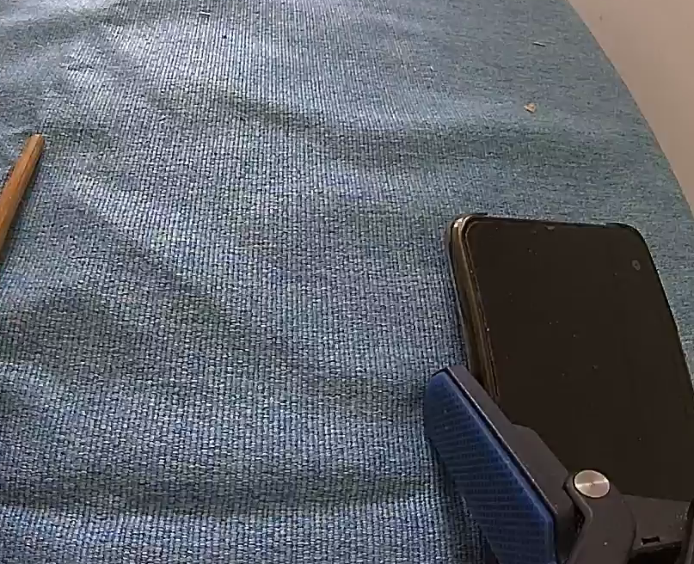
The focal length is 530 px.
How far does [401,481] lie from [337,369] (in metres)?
0.03

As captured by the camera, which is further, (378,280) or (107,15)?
(107,15)

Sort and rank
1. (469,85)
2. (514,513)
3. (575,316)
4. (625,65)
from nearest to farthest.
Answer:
(514,513)
(575,316)
(469,85)
(625,65)

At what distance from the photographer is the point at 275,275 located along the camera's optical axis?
0.13 meters

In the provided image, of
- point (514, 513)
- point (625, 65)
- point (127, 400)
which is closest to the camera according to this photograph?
point (514, 513)

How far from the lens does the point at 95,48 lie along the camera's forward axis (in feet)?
0.52

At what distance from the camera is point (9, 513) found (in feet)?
0.28

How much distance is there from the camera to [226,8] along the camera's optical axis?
184 millimetres

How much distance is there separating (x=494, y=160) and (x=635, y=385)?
0.279 feet

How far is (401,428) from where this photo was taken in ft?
0.39

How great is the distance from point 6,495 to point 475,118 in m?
0.18

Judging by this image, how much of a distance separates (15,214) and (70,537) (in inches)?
3.44

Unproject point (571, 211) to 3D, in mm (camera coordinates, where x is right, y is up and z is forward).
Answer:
(77, 21, 166)

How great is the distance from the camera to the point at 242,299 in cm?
12.5

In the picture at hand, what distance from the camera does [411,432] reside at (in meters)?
0.12

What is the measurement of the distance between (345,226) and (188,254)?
4.3 centimetres

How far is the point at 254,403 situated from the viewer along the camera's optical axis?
0.11 m

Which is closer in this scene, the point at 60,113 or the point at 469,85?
the point at 60,113

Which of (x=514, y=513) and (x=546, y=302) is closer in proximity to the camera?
(x=514, y=513)

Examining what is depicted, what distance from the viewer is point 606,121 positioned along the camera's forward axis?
0.20 metres

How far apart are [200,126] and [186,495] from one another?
106 mm

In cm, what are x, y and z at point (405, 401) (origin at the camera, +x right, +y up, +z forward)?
(1.4, -2.8, 12.2)

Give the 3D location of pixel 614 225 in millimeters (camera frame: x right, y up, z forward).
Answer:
(89, 15, 156)
